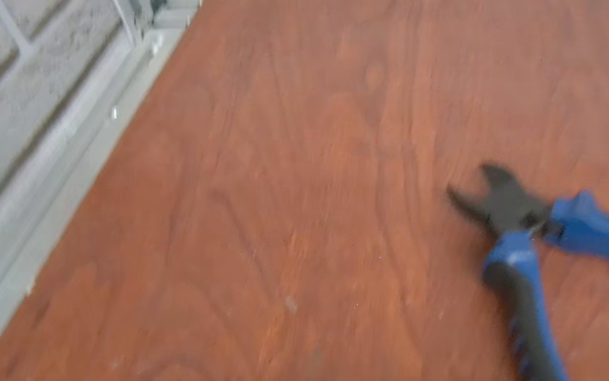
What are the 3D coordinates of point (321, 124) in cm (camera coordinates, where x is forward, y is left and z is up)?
(29.7, -1.1, 3.5)

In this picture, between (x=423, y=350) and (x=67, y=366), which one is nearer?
(x=423, y=350)

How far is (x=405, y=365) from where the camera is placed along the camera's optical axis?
0.636 feet

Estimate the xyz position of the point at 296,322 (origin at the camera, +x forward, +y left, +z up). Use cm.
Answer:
(21.7, 0.3, -5.6)

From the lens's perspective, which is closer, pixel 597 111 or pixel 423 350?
pixel 423 350

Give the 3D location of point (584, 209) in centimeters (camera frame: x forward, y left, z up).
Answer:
(19.5, -11.5, -0.8)

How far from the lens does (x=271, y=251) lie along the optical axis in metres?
0.245

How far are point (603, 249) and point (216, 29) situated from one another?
0.306 m

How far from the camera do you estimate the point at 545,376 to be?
6.14 inches

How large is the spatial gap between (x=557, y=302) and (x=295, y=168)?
0.148 metres

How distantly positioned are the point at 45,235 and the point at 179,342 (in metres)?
0.147

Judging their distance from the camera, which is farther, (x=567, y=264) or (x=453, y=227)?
(x=453, y=227)

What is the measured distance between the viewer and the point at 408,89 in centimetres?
30.2

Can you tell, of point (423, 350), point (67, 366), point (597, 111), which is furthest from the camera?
point (597, 111)

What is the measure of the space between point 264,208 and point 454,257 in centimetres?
10.1

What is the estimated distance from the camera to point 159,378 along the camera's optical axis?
0.212 metres

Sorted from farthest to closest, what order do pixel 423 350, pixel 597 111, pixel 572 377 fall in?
pixel 597 111, pixel 423 350, pixel 572 377

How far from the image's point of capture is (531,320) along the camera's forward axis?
16.9 cm

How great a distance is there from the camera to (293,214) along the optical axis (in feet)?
0.844

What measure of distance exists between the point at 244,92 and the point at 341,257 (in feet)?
0.488

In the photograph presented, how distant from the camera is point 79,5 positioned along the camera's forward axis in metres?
0.360

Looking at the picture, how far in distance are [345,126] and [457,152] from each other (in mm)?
67

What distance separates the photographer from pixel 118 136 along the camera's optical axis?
1.127 feet
